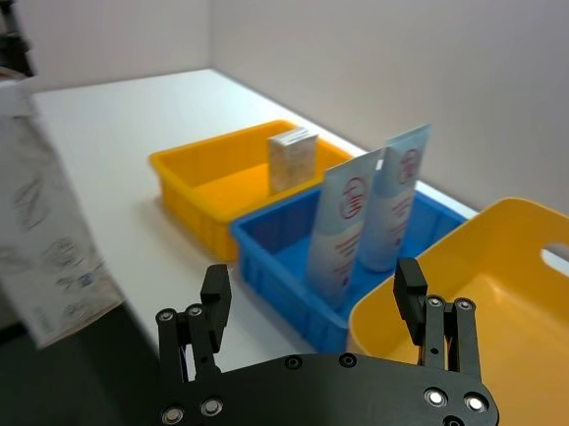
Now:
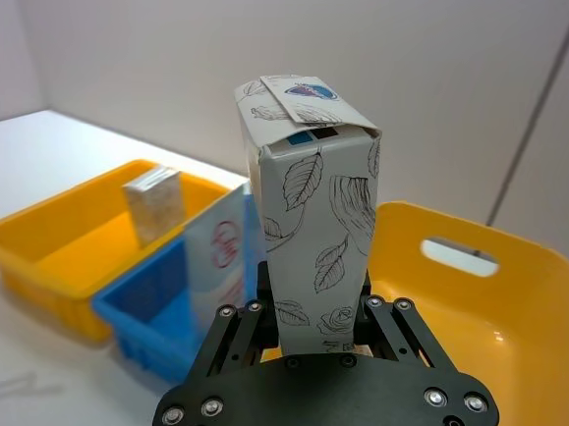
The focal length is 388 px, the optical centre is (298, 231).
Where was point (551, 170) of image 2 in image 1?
out of view
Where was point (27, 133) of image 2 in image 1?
[193, 85]
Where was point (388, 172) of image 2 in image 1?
[522, 172]
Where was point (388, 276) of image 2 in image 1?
[497, 273]
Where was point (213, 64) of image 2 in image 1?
[367, 41]
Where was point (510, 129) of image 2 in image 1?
out of view
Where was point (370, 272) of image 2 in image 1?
[479, 265]
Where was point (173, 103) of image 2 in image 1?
[321, 74]
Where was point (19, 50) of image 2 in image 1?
[201, 14]
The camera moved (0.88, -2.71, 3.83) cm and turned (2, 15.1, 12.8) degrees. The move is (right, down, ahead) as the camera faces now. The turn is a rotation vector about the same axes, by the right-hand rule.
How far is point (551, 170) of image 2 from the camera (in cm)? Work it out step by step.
In image 1: out of view, so can't triangulate
Depth ~ 42.6 cm
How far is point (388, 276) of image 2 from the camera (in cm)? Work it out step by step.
In image 1: (497, 273)
Lens distortion: small
Corrected for the turn = (497, 273) rotated by (-2, -15.1, -12.8) degrees = (387, 252)
Parallax in y = 252 - 276 = -24 px
Pixels from centre = 252 - 231 = 21 px
Depth = (focal length * move down - pixels from centre * move ahead) / parallax = (388 * (-2.71) - 21 * 3.83) / (-24) = (-1051.48 - 80.43) / (-24) = -1131.91 / (-24) = 47.2 cm
